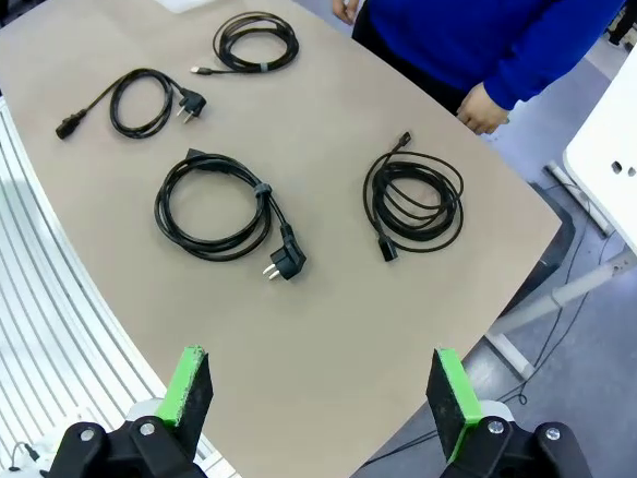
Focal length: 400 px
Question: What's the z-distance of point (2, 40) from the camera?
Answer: about 64.3 cm

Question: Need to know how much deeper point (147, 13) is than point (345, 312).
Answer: about 21.5 cm

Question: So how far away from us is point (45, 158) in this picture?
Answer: about 51.4 cm

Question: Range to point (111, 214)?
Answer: about 48.7 cm

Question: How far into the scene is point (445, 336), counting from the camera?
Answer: about 46.8 cm

